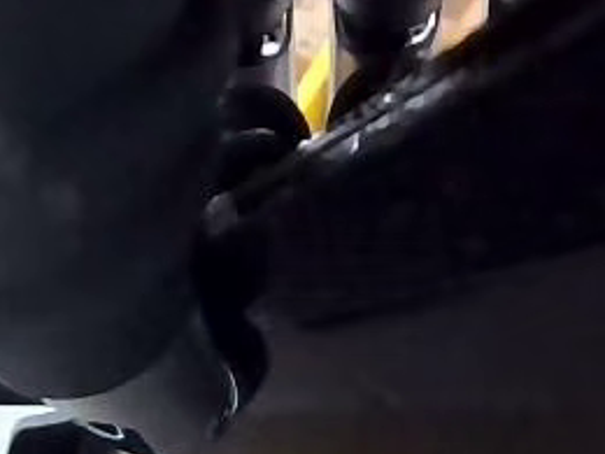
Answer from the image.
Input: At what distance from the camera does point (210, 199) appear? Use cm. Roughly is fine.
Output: 8 cm
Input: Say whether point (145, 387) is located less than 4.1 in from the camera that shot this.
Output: yes
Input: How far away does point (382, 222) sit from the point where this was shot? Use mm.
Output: 80 mm
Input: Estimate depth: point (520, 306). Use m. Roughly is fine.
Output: 0.09 m
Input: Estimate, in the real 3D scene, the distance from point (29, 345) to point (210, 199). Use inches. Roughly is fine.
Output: 1 in
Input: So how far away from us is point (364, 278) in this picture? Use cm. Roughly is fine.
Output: 9 cm
